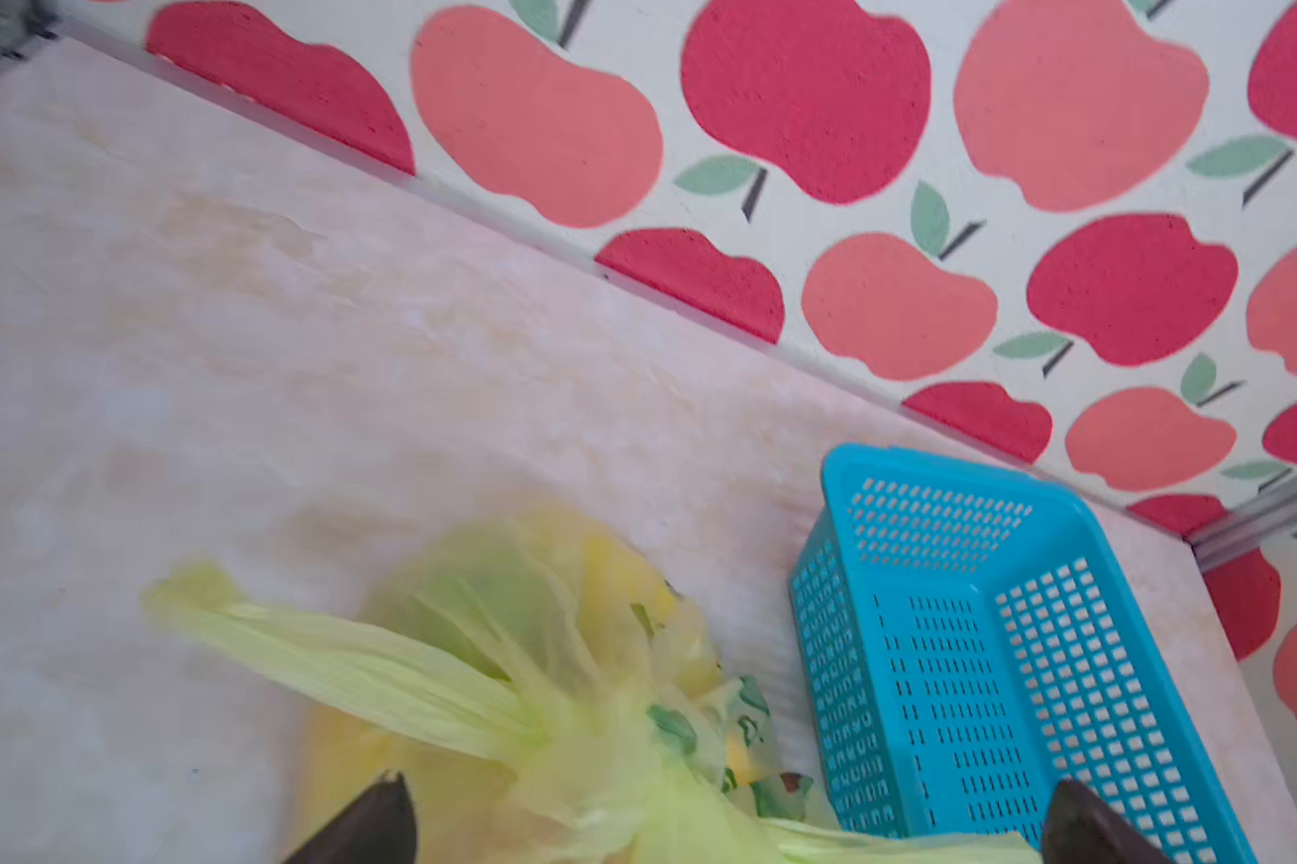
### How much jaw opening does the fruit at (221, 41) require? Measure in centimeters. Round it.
about 6 cm

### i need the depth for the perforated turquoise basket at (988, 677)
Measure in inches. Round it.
about 20 in

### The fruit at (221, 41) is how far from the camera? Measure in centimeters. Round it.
about 47 cm

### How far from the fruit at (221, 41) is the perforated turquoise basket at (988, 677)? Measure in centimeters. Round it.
about 71 cm

